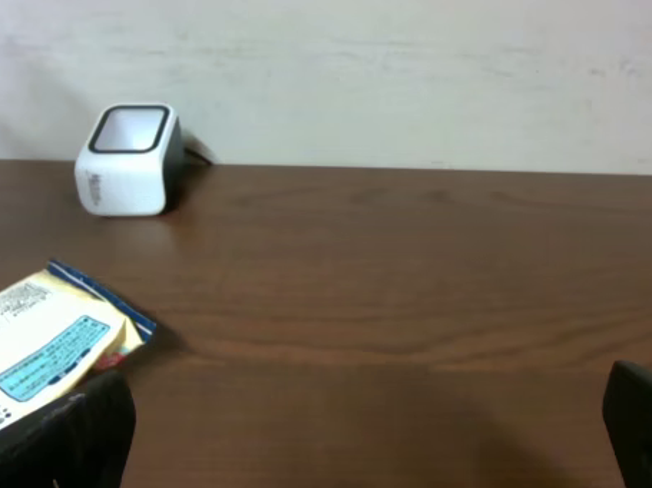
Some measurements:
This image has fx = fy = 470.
Taking 28 cm as the threshold, is the spot at pixel <475, 299> beyond it from the camera?
yep
Give me the depth of the spot at pixel <251, 35>.
That's 54.0 cm.
Tell me the distance between the spot at pixel <297, 327> and the plain pale wall at pixel <479, 72>.
~38.5 cm
Under 100 cm from the camera, the plain pale wall at pixel <479, 72>?
yep
